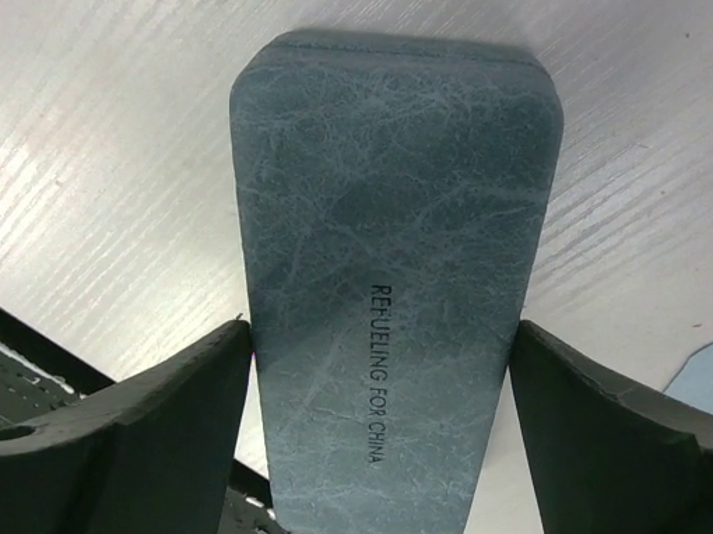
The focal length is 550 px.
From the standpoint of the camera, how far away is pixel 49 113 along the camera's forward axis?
0.484 ft

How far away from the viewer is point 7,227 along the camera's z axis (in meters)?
0.171

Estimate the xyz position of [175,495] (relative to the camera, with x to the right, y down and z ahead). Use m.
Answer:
(-0.032, 0.040, 0.098)

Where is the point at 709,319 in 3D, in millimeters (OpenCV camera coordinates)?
(108, 16, 159)

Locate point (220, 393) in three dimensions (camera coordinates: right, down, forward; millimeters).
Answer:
(-30, 28, 124)

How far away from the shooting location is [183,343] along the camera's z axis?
19.1 cm

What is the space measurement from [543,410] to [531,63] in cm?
7.5

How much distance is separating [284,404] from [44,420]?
75mm

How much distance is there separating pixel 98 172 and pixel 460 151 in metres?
0.105

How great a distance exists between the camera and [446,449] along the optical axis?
0.512 ft

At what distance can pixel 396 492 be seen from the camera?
169 mm

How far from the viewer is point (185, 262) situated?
0.171 m

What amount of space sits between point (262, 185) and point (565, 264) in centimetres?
9.0

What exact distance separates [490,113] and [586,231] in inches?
2.43

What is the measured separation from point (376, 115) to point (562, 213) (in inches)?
2.63

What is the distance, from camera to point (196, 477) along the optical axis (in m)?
0.108

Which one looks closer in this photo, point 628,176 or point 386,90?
point 386,90

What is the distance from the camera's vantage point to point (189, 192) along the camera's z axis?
156 mm

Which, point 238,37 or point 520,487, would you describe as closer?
point 238,37

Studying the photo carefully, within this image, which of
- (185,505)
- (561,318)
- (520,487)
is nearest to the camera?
(185,505)

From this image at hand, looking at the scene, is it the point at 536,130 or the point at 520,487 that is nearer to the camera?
the point at 536,130

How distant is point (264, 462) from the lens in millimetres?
227

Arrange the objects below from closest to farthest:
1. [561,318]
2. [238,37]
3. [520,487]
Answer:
[238,37], [561,318], [520,487]
